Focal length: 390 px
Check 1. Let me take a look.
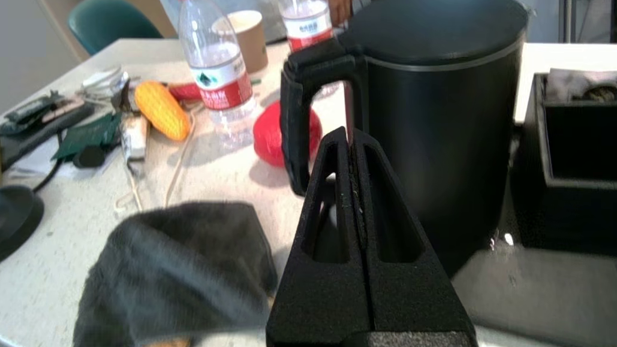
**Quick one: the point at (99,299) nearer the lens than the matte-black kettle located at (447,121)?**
Nope

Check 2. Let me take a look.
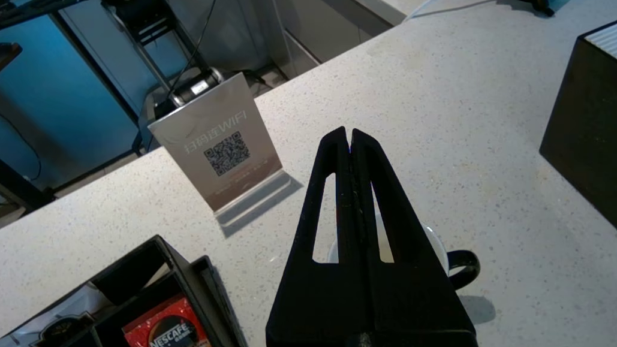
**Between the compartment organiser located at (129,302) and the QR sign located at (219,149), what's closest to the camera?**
The compartment organiser is the nearer one.

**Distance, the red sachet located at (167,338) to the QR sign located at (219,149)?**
Straight line: 0.186 m.

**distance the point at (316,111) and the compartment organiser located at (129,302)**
Best guess: 0.331 m.

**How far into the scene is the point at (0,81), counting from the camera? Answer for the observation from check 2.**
The depth is 1.351 m.

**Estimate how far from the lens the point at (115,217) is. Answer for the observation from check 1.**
The point at (115,217) sits about 0.450 m away.

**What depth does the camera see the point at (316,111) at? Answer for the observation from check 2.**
I'd say 0.545 m.

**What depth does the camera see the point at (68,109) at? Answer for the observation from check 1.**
0.633 m or so.

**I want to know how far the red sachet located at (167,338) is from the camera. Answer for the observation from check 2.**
Somewhere near 0.348 m.

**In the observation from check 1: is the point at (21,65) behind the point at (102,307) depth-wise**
Yep

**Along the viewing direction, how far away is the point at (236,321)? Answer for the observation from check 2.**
0.396 m from the camera.

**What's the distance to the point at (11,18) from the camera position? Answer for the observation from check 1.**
1.670 m from the camera.

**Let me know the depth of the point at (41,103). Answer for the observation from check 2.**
Looks like 1.462 m.

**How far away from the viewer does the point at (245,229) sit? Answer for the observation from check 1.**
It's about 0.375 m away.

